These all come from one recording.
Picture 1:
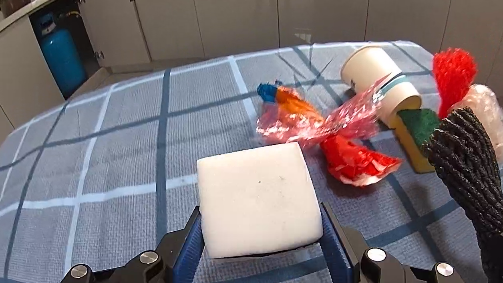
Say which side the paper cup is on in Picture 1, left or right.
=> right
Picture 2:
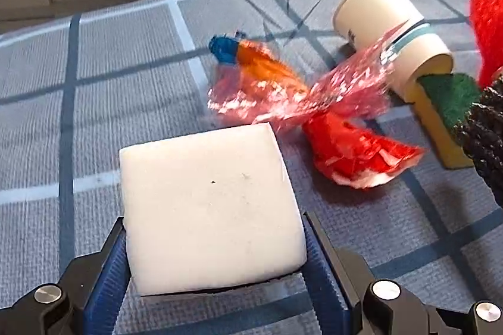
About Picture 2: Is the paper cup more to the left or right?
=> right
